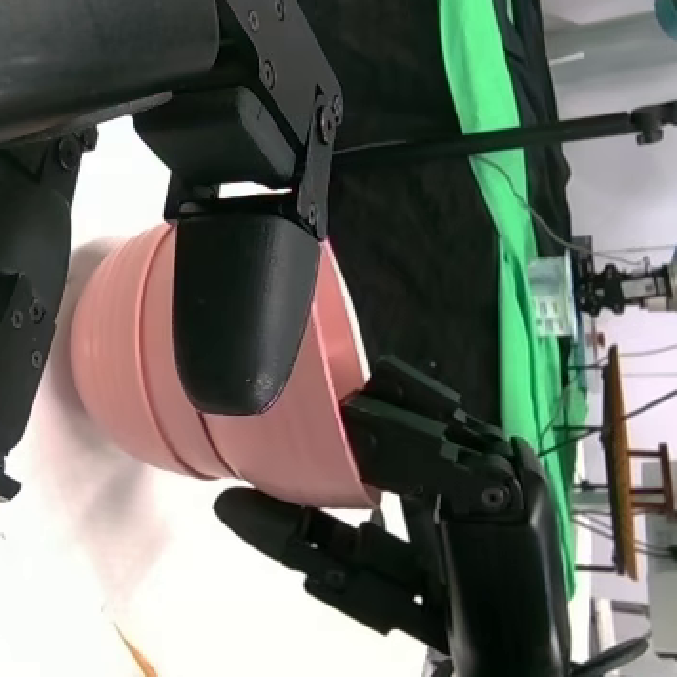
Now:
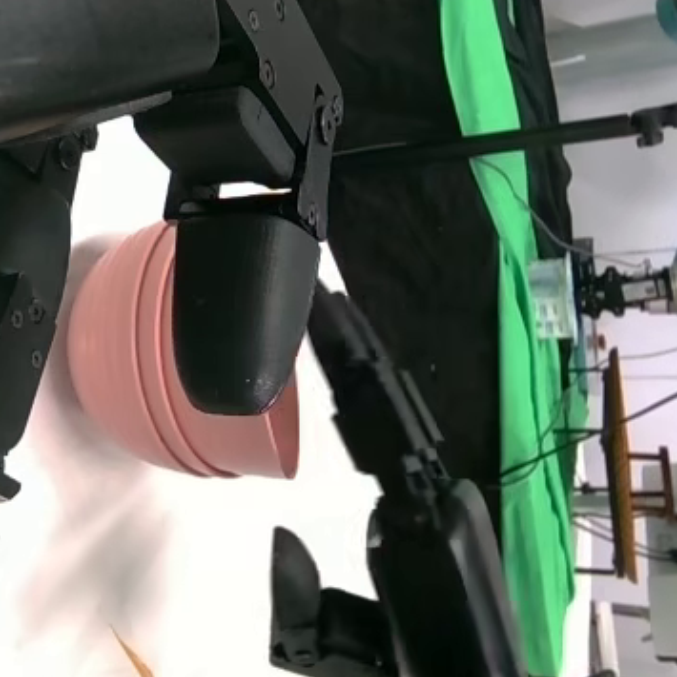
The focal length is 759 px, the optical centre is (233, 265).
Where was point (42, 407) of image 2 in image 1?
[43, 407]
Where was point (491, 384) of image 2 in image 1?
[491, 382]
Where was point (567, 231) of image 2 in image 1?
[566, 229]
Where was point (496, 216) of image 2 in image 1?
[496, 214]
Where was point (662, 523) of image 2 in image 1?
[662, 520]
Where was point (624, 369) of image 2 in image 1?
[623, 366]
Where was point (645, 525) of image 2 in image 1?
[645, 522]
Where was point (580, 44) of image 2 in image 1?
[579, 42]
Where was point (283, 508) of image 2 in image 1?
hidden
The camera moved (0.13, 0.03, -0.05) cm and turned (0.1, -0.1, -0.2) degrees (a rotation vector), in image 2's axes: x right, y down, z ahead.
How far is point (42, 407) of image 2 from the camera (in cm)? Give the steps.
Match in image 1: (43, 407)
Lens distortion: small
Corrected for the turn = (43, 407) rotated by (-0.1, 0.1, 0.2) degrees = (44, 408)
Disparity in x = 44 - 42 = 2 px, too small to triangulate
Depth by eye ~ 32.4 cm
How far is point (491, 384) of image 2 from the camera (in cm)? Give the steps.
Match in image 1: (491, 382)
Lens distortion: small
Corrected for the turn = (491, 382) rotated by (-0.1, 0.1, 0.2) degrees = (492, 384)
Disparity in x = 492 - 491 = 1 px, too small to triangulate
Depth by eye ~ 98.5 cm
